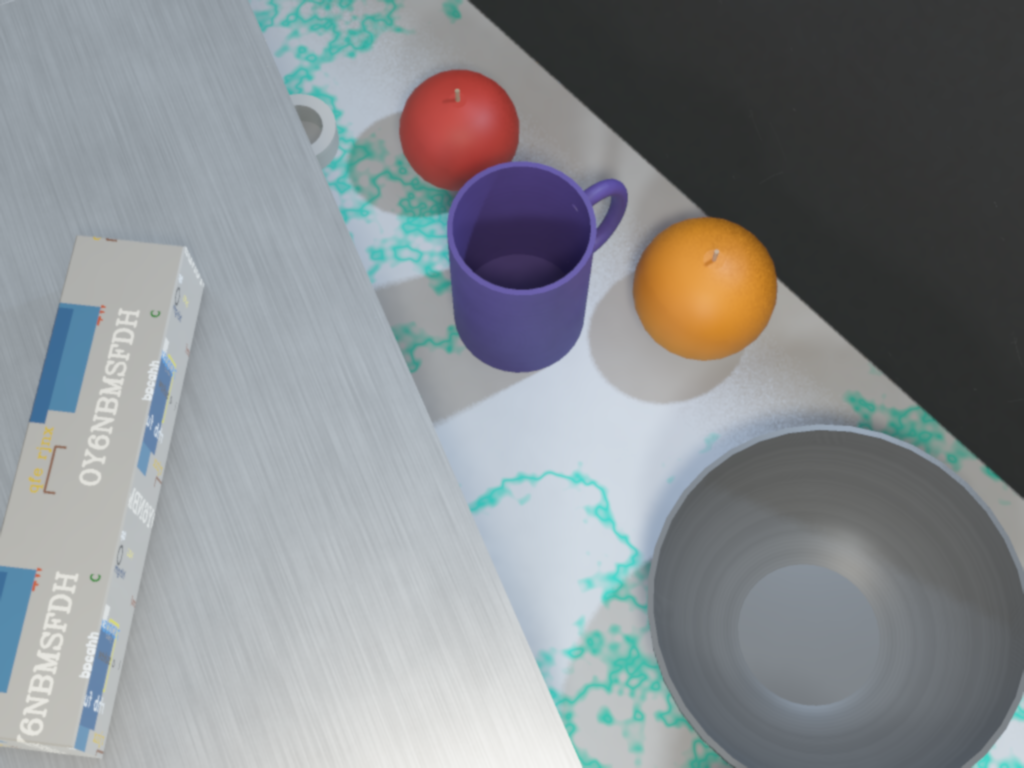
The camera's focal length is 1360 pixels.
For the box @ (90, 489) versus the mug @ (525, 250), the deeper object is the mug.
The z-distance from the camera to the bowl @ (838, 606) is 76.1 cm.
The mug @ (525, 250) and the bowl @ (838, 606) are 28.0 cm apart.
